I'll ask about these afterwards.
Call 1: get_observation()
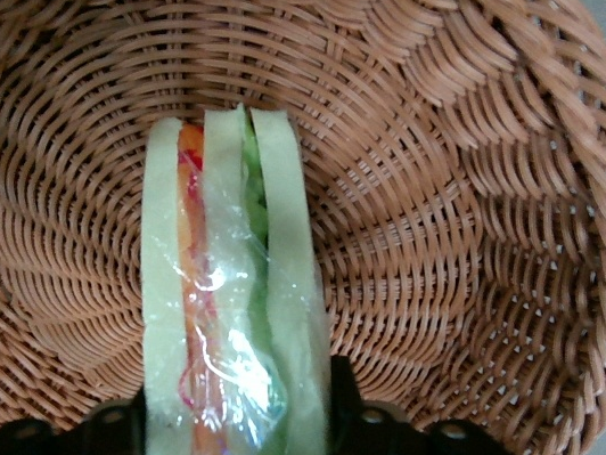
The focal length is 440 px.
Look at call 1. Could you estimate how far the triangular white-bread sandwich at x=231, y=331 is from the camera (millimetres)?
The picture puts the triangular white-bread sandwich at x=231, y=331 at a depth of 116 millimetres.

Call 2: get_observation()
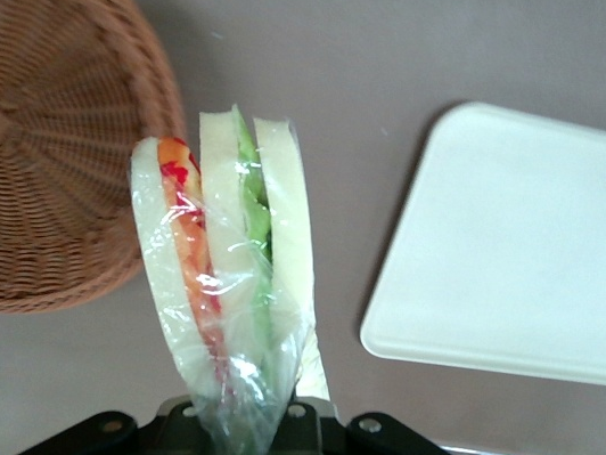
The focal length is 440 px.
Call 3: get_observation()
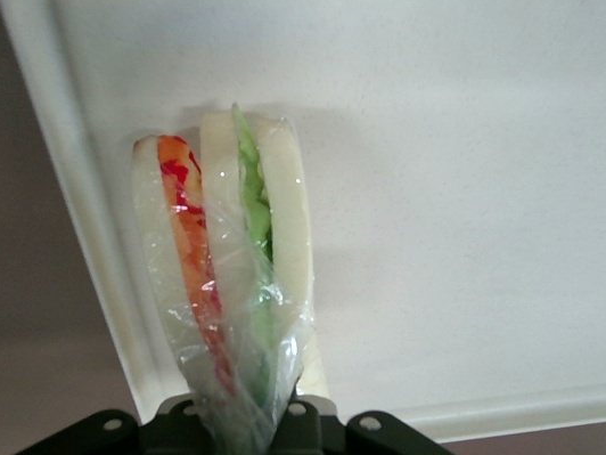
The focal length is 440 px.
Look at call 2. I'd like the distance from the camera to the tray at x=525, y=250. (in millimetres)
In camera coordinates, the tray at x=525, y=250 has a depth of 430 millimetres.

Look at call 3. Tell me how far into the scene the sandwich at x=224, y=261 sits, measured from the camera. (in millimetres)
The z-distance from the camera to the sandwich at x=224, y=261 is 120 millimetres.

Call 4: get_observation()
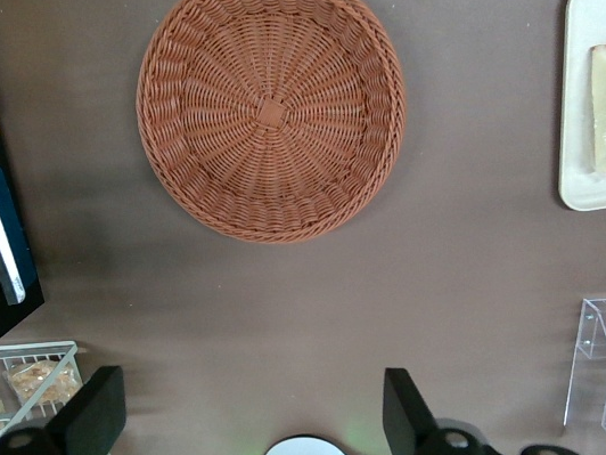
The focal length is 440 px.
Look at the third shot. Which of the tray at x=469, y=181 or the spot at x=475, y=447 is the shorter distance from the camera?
The nearer to the camera, of the tray at x=469, y=181 and the spot at x=475, y=447, is the tray at x=469, y=181.

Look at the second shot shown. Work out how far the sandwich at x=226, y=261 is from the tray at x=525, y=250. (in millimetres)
The Euclidean distance from the sandwich at x=226, y=261 to the tray at x=525, y=250 measures 389 millimetres.

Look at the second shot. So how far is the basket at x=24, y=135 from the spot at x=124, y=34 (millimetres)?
Measured in 3D, the distance from the basket at x=24, y=135 to the spot at x=124, y=34 is 131 millimetres.

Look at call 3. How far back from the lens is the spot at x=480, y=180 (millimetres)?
The scene depth at the spot at x=480, y=180 is 187 millimetres.

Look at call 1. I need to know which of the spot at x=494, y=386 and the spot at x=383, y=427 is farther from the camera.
Given the spot at x=494, y=386 and the spot at x=383, y=427, the farther one from the lens is the spot at x=494, y=386.

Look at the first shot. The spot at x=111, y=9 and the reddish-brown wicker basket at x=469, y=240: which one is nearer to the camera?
Between the reddish-brown wicker basket at x=469, y=240 and the spot at x=111, y=9, the nearer to the camera turns out to be the spot at x=111, y=9.

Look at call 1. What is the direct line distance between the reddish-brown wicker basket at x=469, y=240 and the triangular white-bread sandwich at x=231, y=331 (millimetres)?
The direct distance between the reddish-brown wicker basket at x=469, y=240 and the triangular white-bread sandwich at x=231, y=331 works out to 102 millimetres.

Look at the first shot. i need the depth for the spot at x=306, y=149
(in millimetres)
The camera sees the spot at x=306, y=149 at a depth of 161 millimetres.

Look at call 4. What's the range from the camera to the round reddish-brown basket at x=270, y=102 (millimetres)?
The camera sees the round reddish-brown basket at x=270, y=102 at a depth of 513 millimetres.

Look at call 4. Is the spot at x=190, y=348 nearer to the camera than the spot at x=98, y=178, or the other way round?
Between the spot at x=190, y=348 and the spot at x=98, y=178, the nearer to the camera turns out to be the spot at x=98, y=178.

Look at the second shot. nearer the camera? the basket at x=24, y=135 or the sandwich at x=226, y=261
When the basket at x=24, y=135 and the sandwich at x=226, y=261 are compared by distance to the camera, the closer is the sandwich.

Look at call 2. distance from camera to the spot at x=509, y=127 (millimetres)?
Measured from the camera, the spot at x=509, y=127 is 372 millimetres away.

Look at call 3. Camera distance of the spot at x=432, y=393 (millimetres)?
By my estimate, the spot at x=432, y=393 is 252 millimetres from the camera.

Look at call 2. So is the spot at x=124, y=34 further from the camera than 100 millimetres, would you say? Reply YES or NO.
YES

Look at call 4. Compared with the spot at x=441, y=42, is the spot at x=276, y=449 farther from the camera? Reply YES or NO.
YES

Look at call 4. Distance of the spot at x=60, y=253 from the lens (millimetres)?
The camera sees the spot at x=60, y=253 at a depth of 603 millimetres.

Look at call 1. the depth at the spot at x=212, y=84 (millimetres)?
Looking through the camera, the spot at x=212, y=84 is about 154 millimetres away.

